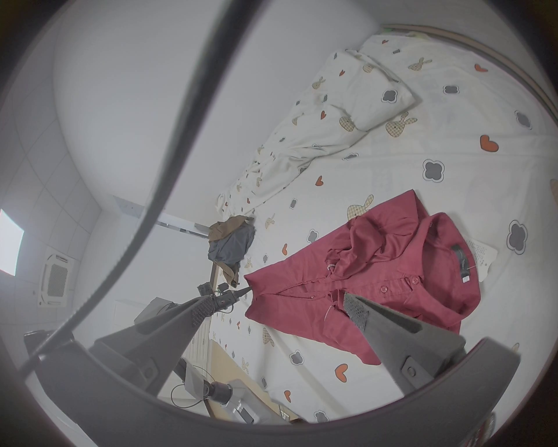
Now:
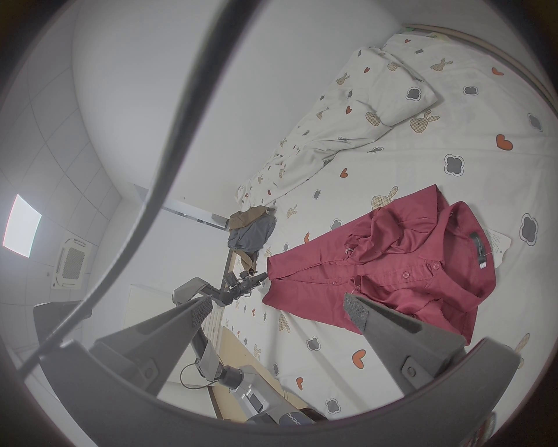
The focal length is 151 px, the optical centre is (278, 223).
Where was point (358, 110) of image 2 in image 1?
[332, 115]
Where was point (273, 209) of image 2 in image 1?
[252, 219]
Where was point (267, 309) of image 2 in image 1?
[250, 322]
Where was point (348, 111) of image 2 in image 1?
[322, 116]
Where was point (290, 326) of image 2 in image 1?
[273, 340]
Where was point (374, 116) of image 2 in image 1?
[348, 122]
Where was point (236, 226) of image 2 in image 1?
[215, 238]
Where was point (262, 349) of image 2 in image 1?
[249, 362]
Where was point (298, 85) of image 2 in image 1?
[273, 91]
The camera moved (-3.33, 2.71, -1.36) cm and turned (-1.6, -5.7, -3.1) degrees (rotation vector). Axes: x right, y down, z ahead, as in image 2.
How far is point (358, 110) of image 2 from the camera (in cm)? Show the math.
In image 1: (332, 115)
Lens distortion: too large to triangulate
Estimated depth ≈ 40.3 cm
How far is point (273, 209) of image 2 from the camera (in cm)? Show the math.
In image 1: (252, 219)
Lens distortion: small
Corrected for the turn = (252, 219) rotated by (1.6, 5.7, 3.1) degrees = (268, 214)
Shift in x = 268 - 273 = -5 px, too small to triangulate
Estimated depth ≈ 96.5 cm
